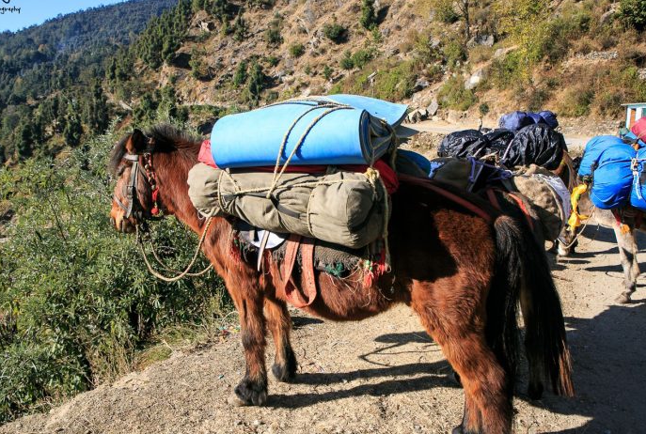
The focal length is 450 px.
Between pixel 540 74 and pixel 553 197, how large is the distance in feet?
83.7

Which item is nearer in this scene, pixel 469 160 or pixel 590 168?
pixel 469 160

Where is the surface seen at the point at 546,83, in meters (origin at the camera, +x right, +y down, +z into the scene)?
(12.43, -7.47, 25.41)

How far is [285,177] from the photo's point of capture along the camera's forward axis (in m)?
2.89

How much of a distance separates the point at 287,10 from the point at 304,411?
2990 inches

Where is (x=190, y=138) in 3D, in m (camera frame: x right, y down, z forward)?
(-1.17, -0.70, 3.95)

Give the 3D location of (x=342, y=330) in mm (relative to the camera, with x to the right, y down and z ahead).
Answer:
(220, 1281, 5169)

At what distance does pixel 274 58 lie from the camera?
6211 centimetres

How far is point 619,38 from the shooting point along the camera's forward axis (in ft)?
82.2

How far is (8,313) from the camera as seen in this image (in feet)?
24.2

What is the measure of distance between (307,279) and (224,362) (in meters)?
2.03

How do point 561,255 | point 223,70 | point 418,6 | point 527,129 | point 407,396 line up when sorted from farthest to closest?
point 223,70 → point 418,6 → point 561,255 → point 527,129 → point 407,396

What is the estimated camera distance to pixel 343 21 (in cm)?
5900

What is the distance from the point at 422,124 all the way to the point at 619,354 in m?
23.2

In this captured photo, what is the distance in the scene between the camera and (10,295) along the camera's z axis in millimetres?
6459

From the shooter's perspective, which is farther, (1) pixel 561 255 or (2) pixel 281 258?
(1) pixel 561 255

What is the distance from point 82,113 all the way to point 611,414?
3139 inches

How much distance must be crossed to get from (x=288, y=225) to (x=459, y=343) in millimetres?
1290

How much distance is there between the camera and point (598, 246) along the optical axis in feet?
28.2

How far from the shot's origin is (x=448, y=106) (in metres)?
29.2

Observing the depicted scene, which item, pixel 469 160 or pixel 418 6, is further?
pixel 418 6

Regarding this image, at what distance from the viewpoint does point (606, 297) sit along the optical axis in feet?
20.4

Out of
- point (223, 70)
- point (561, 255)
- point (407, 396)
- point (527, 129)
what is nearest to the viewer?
point (407, 396)
